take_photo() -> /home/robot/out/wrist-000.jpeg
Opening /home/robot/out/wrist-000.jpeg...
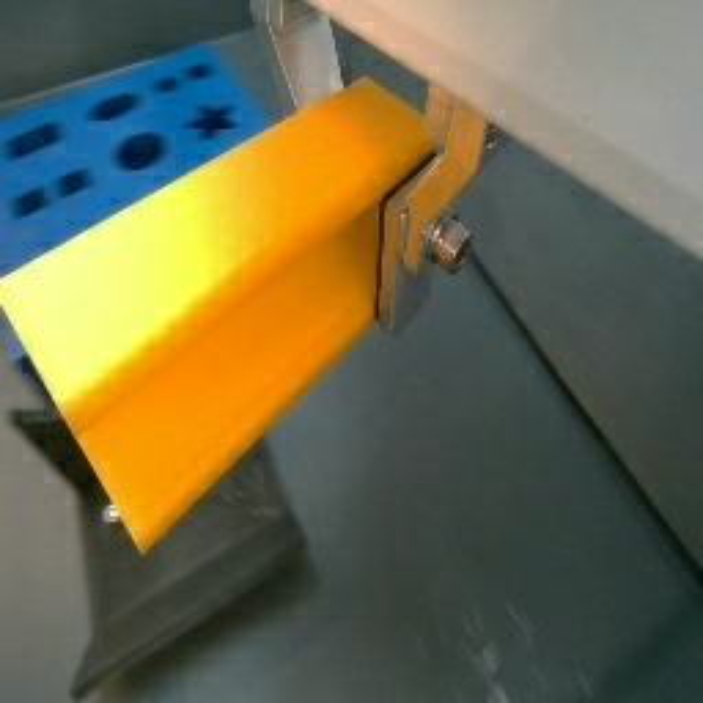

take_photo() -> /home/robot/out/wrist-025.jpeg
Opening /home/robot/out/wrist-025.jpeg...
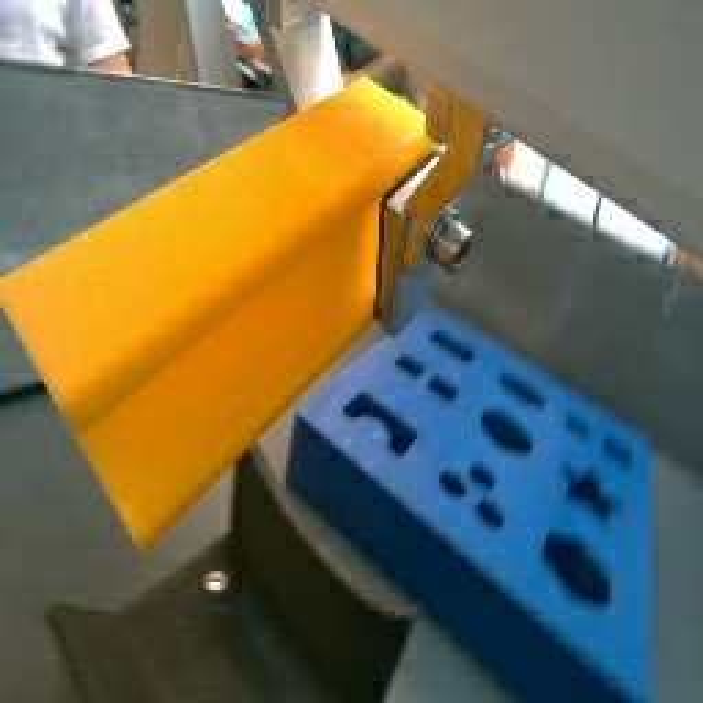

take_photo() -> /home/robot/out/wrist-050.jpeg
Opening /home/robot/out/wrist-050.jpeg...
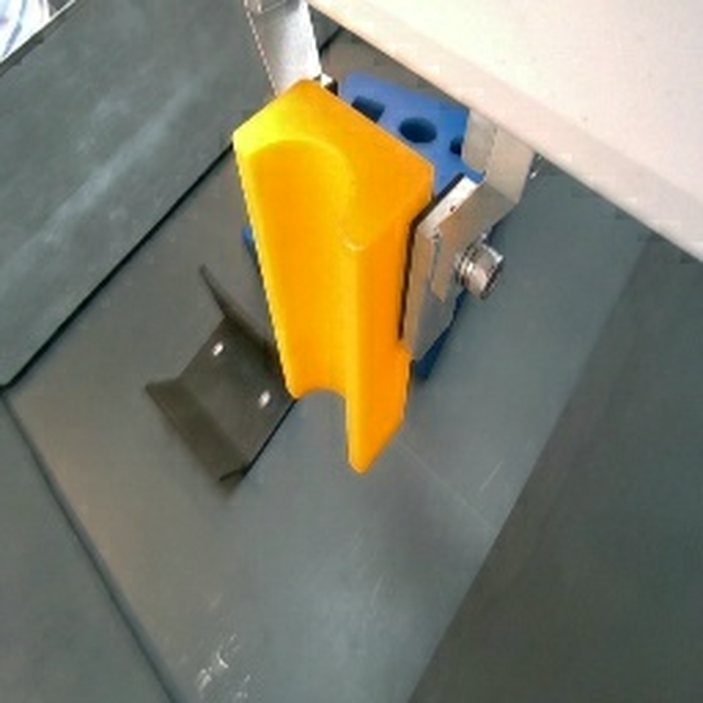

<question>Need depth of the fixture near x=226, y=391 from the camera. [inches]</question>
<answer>~17.6 inches</answer>
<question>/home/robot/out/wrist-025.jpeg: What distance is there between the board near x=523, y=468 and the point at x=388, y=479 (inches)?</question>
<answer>~4.3 inches</answer>
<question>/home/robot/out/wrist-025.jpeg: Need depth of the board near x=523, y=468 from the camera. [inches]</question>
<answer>~12.3 inches</answer>
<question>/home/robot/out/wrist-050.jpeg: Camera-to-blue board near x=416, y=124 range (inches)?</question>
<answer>~19.6 inches</answer>
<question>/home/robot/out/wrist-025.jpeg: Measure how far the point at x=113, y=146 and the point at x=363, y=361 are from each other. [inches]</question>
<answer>~10.8 inches</answer>
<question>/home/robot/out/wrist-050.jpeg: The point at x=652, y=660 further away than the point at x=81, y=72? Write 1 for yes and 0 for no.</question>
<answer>0</answer>
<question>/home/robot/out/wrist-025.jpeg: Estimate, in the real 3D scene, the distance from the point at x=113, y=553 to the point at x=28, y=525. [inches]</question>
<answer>~2.0 inches</answer>
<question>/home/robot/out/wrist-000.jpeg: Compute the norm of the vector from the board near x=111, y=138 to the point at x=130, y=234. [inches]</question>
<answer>~13.1 inches</answer>
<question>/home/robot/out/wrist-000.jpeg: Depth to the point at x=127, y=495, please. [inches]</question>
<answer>~4.0 inches</answer>
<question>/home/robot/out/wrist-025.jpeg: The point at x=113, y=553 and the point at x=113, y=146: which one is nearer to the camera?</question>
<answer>The point at x=113, y=553</answer>
